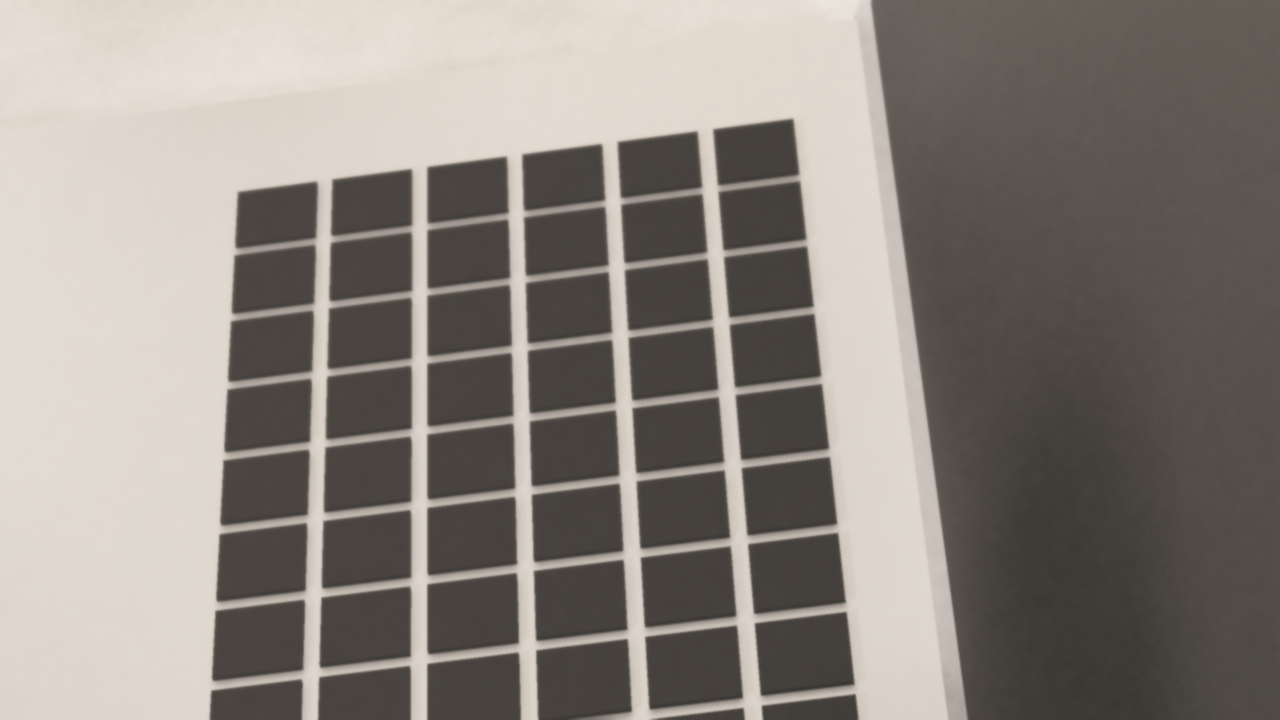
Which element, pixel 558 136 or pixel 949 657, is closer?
pixel 949 657

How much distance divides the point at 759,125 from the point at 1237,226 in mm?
226

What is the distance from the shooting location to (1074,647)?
1.951 ft

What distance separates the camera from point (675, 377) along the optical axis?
0.721 metres

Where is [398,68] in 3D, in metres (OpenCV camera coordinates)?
(-0.050, -0.061, 0.820)

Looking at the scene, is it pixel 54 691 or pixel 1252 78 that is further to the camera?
pixel 54 691

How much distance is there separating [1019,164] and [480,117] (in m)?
0.156

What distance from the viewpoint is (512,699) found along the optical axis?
2.195 ft

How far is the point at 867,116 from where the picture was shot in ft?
2.524

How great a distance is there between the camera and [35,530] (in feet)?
2.352

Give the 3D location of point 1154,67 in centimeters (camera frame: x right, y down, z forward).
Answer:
(7.9, -4.5, 60.2)

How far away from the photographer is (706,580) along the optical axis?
0.683 m

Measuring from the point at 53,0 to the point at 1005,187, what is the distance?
0.884 ft

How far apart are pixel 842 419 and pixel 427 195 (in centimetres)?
10.7

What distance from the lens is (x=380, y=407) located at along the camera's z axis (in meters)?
0.727

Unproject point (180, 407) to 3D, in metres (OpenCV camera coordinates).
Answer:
(-0.086, 0.009, 0.736)

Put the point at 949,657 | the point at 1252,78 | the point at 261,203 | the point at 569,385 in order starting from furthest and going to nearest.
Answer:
the point at 261,203 > the point at 569,385 > the point at 949,657 > the point at 1252,78

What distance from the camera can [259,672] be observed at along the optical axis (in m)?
0.682

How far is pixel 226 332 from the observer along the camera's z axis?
0.749m

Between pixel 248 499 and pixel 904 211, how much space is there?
0.133m

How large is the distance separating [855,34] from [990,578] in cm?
17.9

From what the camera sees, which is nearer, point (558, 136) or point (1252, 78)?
point (1252, 78)

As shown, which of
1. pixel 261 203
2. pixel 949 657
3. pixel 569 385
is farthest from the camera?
pixel 261 203
